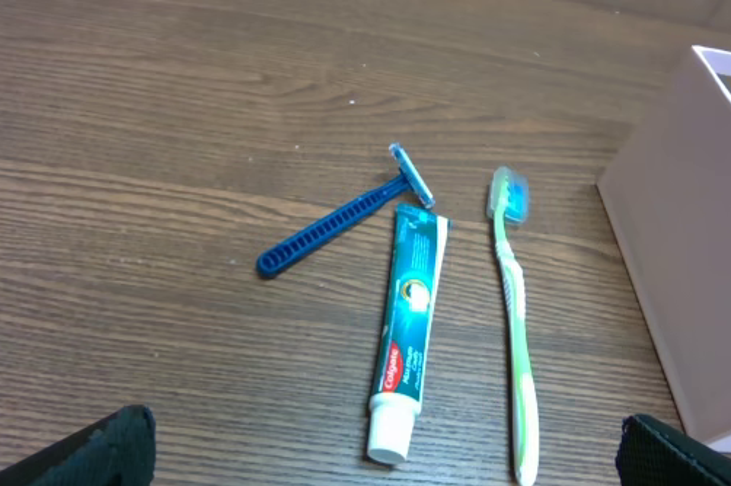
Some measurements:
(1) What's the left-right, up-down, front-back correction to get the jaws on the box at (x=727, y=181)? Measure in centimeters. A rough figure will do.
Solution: Shift 16 cm right, 1 cm up and 15 cm forward.
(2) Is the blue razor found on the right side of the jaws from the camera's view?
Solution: No.
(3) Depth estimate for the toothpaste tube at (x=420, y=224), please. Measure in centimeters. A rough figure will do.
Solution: Estimated at 27 cm.
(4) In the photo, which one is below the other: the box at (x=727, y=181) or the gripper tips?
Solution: The gripper tips appear below the box at (x=727, y=181) in the photo.
